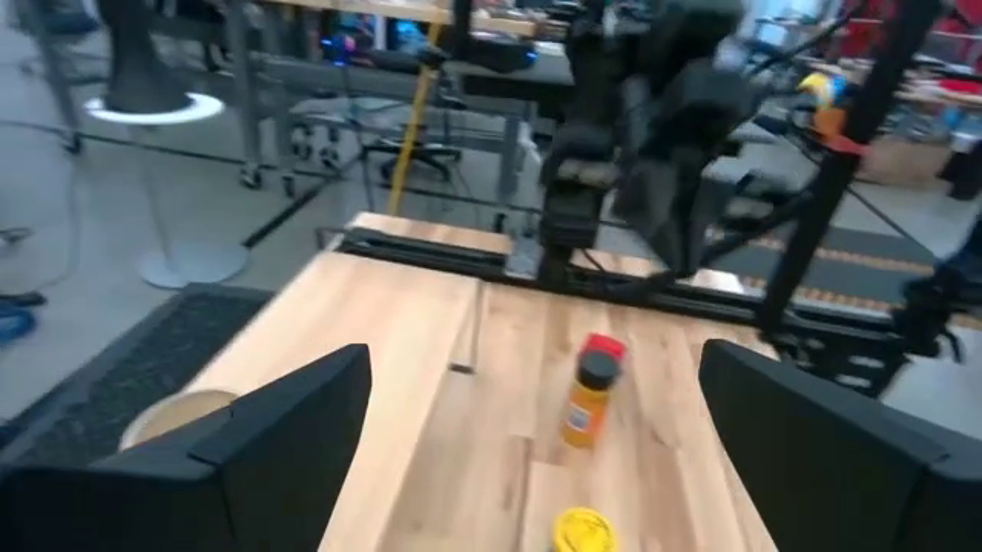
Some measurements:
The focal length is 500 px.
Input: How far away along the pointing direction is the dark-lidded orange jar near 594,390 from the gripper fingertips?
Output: Roughly 364 millimetres.
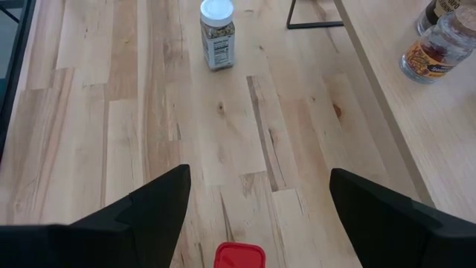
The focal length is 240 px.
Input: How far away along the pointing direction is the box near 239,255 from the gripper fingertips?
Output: Roughly 76 millimetres.
